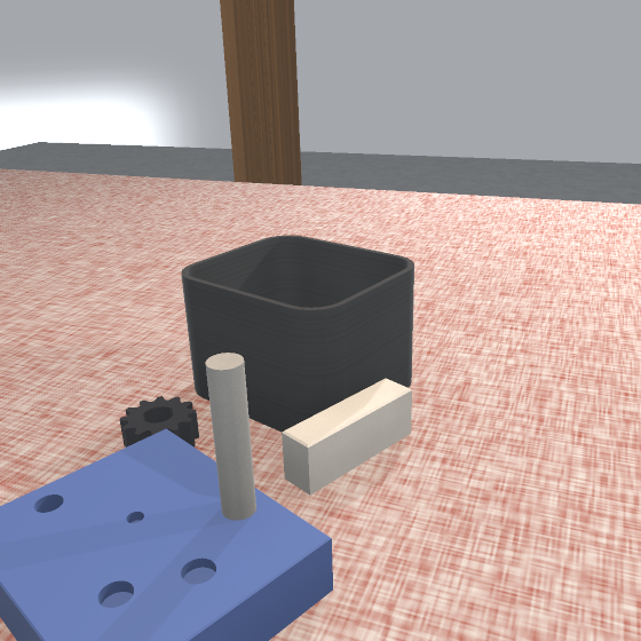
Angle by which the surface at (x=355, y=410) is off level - 1 deg
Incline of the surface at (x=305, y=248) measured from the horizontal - 90 deg
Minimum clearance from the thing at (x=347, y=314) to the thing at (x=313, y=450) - 0.6 cm
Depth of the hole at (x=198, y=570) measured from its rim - 0.3 cm
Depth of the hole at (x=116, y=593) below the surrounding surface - 0.4 cm
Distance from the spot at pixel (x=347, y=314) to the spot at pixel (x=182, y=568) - 12.0 cm
